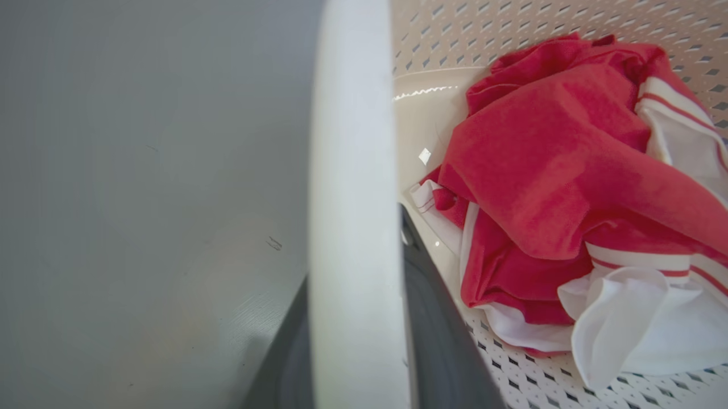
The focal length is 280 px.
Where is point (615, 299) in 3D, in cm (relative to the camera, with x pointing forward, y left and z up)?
(14.6, -13.9, -5.7)

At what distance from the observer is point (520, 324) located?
19.3 centimetres

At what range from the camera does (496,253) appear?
193 mm

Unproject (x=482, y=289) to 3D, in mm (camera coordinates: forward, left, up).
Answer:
(198, -86, -68)

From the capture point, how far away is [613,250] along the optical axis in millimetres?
154

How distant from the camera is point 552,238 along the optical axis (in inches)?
6.13

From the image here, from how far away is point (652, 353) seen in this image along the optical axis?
0.14 metres

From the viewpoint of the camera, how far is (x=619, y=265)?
15.2 centimetres

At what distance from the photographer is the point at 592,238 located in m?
0.16

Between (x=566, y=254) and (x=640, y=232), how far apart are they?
38mm

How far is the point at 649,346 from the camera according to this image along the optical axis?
0.14 meters

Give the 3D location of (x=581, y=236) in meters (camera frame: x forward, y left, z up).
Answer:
(0.162, -0.131, -0.024)

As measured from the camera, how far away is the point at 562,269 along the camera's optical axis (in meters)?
0.18
